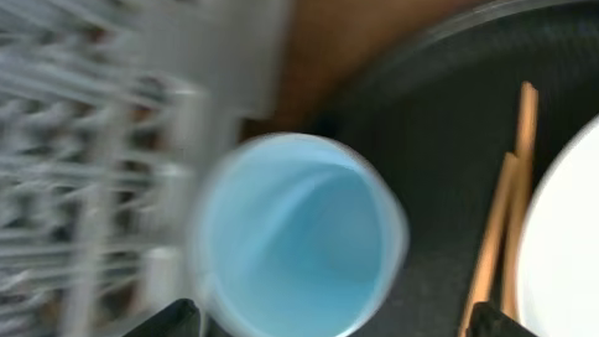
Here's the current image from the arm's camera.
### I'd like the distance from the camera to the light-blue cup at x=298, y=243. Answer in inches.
7.2 in

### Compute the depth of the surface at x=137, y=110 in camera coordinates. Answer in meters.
0.184 m

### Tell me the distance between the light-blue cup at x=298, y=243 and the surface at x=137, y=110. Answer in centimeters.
9.3 cm

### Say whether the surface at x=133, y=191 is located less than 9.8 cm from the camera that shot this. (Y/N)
N

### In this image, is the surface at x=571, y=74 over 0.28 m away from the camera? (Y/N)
N

